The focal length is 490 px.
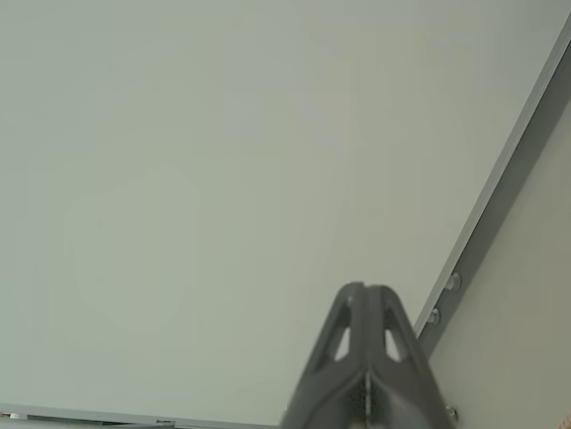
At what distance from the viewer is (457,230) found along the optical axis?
2.525 feet

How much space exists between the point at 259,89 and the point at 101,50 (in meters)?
0.193

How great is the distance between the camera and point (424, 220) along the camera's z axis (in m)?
0.758

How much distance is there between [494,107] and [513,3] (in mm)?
135

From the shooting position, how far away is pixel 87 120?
0.669 meters

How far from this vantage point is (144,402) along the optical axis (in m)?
0.913

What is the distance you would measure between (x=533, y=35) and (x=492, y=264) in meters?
0.364

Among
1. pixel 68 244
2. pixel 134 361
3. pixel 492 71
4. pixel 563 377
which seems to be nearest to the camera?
pixel 563 377

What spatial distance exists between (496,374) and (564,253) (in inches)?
8.79

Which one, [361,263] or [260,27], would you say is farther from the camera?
[361,263]

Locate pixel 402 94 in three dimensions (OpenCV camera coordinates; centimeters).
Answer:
(16.2, -16.4, 66.4)

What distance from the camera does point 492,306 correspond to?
0.763 metres

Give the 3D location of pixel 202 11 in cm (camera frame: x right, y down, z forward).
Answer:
(-9.6, -24.1, 61.5)

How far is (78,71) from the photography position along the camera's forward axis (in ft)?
2.105

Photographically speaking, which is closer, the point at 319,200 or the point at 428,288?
the point at 319,200

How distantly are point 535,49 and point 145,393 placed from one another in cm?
85.7

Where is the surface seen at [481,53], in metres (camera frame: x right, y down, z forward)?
(0.264, -0.217, 0.640)

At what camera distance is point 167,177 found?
709 mm

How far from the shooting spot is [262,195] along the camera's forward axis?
728mm

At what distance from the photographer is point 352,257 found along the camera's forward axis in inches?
30.90

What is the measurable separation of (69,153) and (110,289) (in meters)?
0.224

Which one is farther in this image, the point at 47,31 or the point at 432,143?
the point at 432,143

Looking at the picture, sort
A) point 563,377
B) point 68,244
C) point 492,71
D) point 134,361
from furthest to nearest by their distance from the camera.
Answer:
point 134,361 > point 68,244 > point 492,71 > point 563,377
